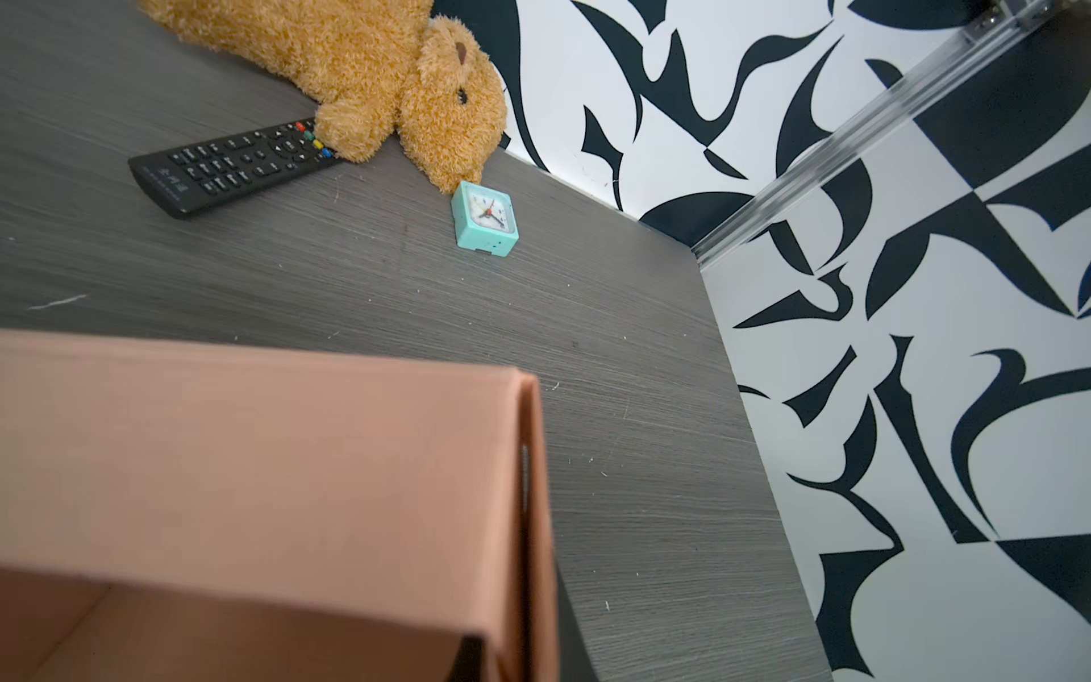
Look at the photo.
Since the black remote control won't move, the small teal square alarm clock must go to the left in the image to meet it.
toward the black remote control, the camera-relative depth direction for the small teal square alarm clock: closer
